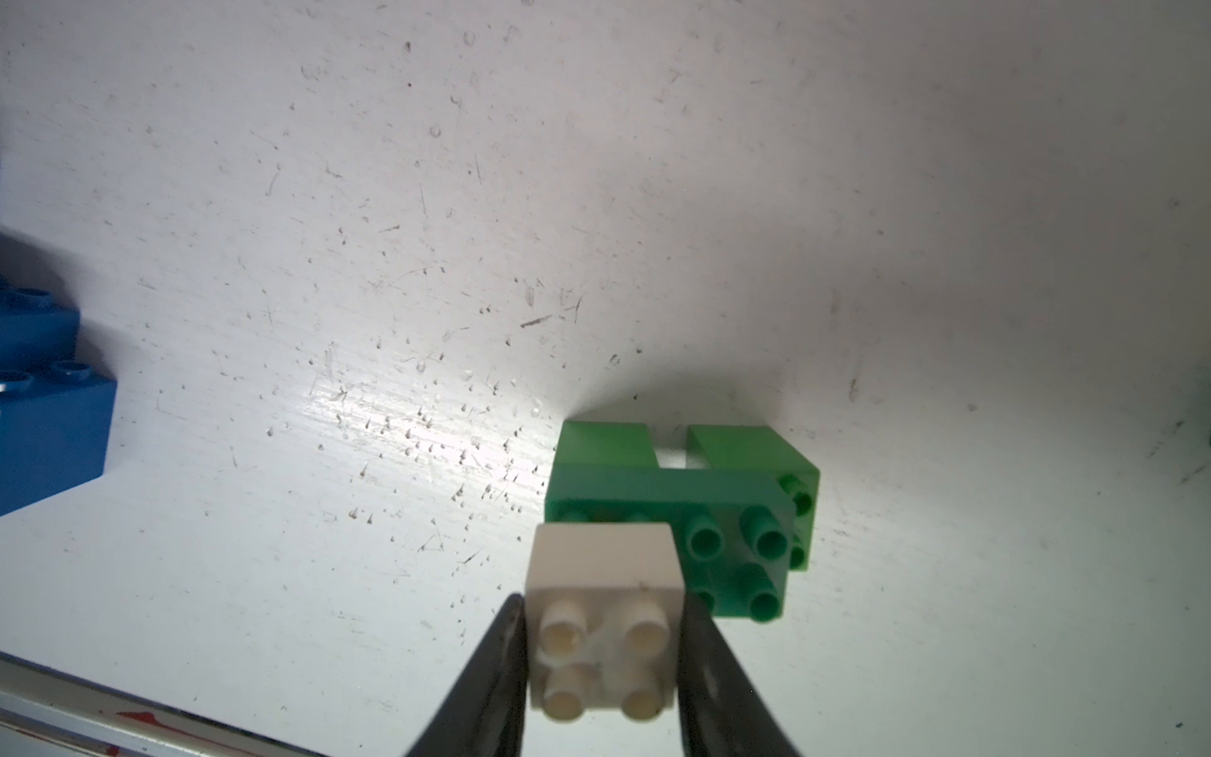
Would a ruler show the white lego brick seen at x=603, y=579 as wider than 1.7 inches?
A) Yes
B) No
B
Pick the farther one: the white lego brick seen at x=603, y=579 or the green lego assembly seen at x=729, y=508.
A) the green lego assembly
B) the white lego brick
A
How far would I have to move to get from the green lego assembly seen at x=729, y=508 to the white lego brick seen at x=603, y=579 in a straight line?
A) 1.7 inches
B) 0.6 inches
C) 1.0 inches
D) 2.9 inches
A
